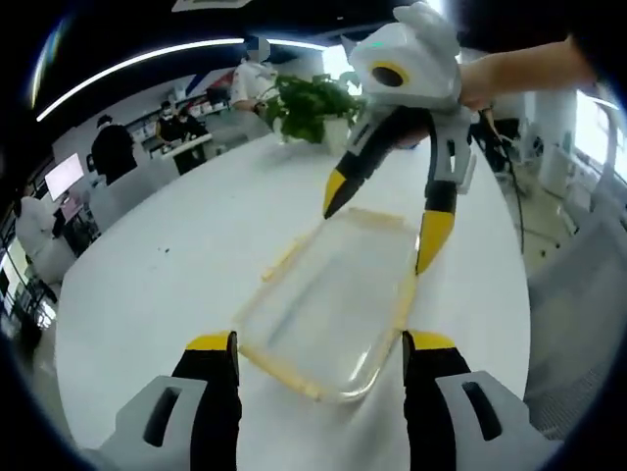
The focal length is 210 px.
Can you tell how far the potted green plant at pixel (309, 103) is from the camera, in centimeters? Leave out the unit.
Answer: 50.7
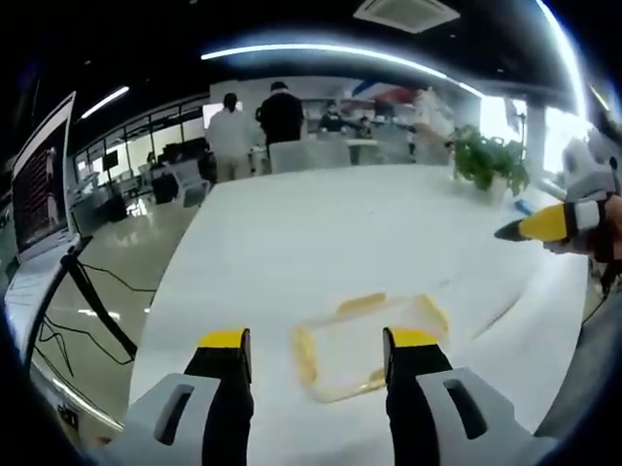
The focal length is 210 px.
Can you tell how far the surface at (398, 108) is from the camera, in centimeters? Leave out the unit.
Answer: 348.9
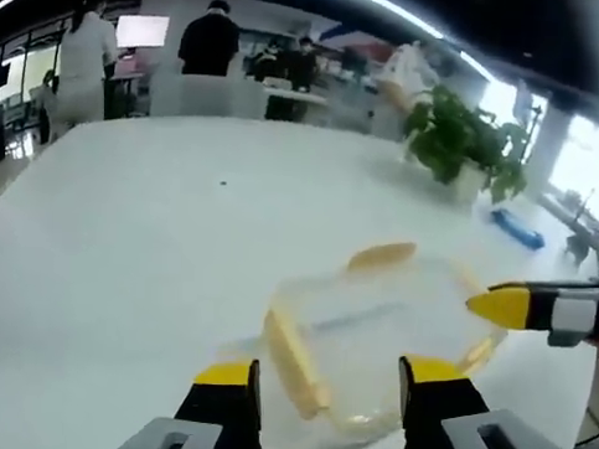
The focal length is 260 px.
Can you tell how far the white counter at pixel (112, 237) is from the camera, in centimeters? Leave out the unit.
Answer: 25.3
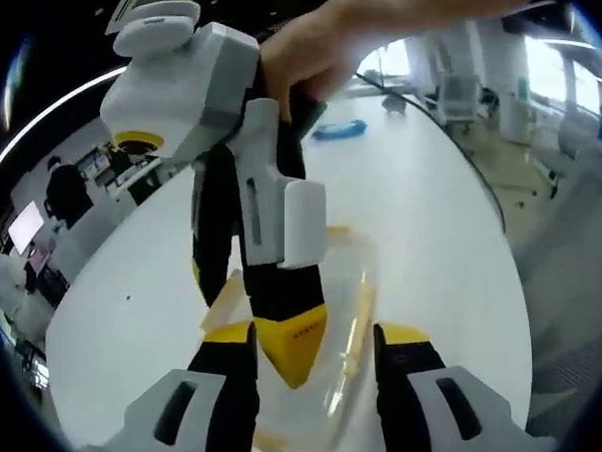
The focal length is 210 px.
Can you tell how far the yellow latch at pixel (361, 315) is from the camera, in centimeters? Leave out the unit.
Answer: 18.5
